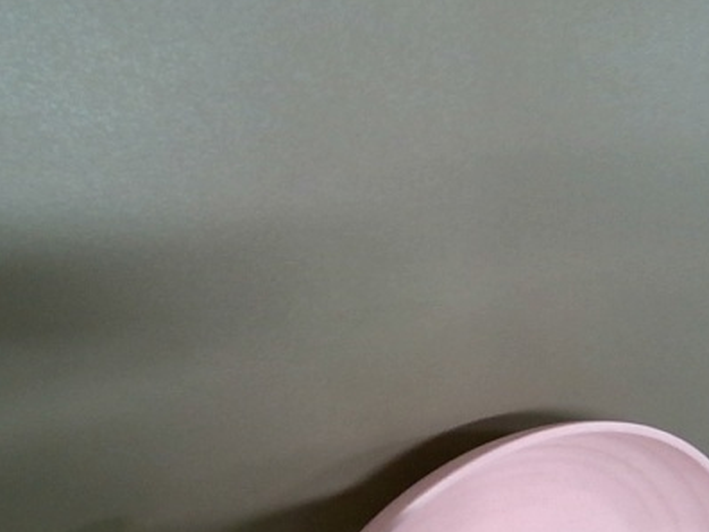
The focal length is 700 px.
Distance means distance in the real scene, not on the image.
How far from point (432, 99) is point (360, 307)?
0.062 m

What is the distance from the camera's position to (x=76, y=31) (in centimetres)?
16.0

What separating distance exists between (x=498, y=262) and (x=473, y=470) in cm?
6.5

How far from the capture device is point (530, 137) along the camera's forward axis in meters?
0.214

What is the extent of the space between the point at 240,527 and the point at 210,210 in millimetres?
87

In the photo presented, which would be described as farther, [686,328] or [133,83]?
[686,328]

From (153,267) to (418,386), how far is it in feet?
0.277

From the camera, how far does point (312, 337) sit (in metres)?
0.191

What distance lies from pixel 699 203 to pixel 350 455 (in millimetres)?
154

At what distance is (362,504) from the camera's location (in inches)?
7.97

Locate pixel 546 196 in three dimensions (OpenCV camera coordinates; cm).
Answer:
(6.0, -2.2, 21.9)

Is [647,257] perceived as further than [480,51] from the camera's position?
Yes

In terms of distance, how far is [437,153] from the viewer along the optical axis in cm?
20.1

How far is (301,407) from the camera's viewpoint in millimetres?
192

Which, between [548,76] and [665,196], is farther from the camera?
[665,196]

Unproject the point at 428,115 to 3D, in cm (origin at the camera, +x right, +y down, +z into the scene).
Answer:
(2.1, -4.2, 19.9)

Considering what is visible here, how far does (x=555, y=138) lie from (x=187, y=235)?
0.117 m

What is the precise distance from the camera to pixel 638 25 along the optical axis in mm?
227

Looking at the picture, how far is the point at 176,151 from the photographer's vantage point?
6.75 inches

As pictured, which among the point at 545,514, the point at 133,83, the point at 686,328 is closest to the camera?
the point at 133,83

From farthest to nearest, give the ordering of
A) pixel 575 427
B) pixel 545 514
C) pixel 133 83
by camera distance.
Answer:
pixel 545 514 > pixel 575 427 > pixel 133 83

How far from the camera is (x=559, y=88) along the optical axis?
0.217 meters

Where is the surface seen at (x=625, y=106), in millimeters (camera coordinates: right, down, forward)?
(88, -52, 228)
